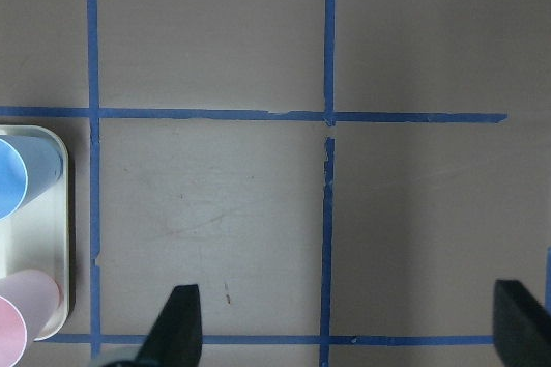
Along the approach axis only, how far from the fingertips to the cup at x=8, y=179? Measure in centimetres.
Looks like 31.1 centimetres.
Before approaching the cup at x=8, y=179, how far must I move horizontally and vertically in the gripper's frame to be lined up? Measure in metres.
Move 0.312 metres to the left and 0.038 metres down.
